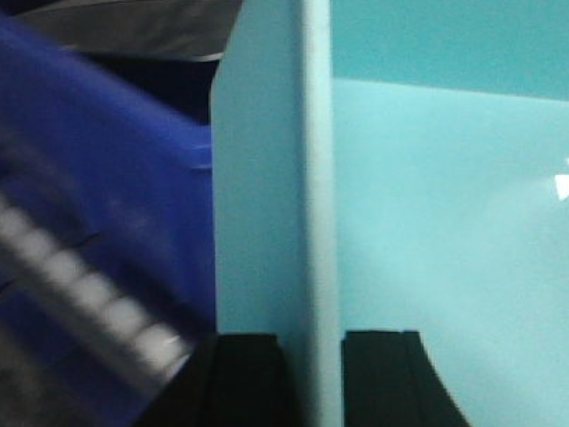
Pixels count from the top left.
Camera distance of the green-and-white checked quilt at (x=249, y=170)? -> not in frame
